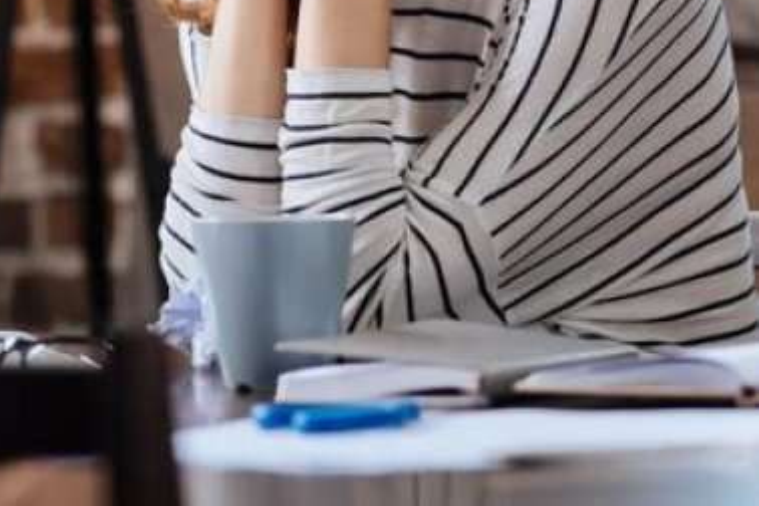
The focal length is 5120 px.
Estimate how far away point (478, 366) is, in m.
2.652
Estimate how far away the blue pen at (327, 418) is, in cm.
250.5
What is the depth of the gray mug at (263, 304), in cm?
271.9
